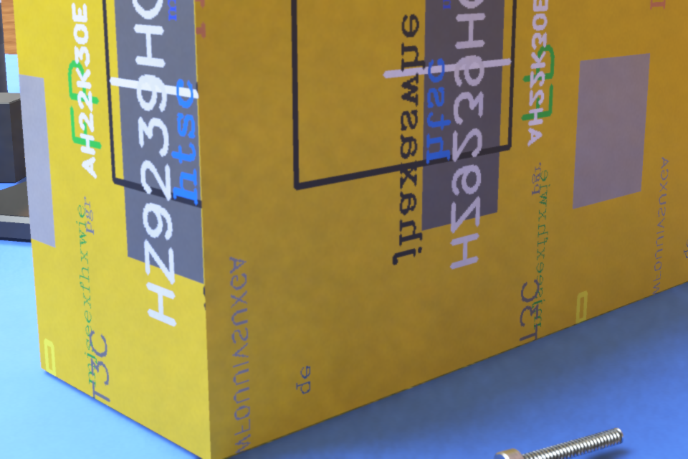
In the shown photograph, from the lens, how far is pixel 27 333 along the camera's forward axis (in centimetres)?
25.5

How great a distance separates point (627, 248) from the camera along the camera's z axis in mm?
267

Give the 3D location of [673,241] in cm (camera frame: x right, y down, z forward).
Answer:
(8.6, 0.3, 28.2)

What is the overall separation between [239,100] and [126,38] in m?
0.024

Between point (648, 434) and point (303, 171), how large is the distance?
80 millimetres

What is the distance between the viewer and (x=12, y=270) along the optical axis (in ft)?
1.004

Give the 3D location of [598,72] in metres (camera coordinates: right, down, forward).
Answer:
(0.058, -0.036, 0.245)

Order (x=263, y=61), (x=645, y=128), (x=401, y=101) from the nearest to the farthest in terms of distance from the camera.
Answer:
(x=263, y=61)
(x=401, y=101)
(x=645, y=128)

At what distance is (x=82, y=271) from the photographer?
210 millimetres

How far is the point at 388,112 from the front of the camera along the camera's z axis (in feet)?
0.661

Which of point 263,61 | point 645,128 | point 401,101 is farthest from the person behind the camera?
point 645,128

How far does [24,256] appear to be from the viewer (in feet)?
1.049

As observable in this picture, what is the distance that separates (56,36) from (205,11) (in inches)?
1.78

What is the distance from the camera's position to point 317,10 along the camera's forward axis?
185 mm

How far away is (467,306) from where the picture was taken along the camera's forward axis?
22.8 cm

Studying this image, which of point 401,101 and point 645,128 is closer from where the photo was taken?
point 401,101

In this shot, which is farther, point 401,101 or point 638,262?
point 638,262

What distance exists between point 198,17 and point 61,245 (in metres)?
0.067

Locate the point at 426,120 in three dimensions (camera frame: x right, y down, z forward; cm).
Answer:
(1.6, -2.1, 20.9)

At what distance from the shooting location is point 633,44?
0.253m

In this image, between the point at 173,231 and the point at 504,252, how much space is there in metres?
0.081

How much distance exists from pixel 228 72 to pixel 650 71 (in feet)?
0.415
